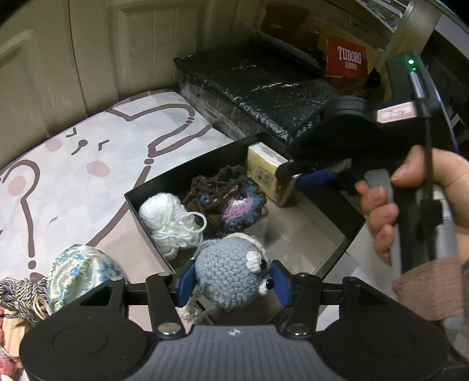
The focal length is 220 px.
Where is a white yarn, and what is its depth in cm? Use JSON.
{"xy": [168, 218], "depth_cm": 20.2}
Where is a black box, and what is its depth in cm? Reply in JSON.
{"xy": [187, 170], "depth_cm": 23.0}
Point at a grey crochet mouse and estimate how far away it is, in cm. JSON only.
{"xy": [231, 275], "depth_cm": 12.5}
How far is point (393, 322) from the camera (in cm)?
5.3
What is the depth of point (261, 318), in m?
0.221
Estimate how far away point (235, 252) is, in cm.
13.1
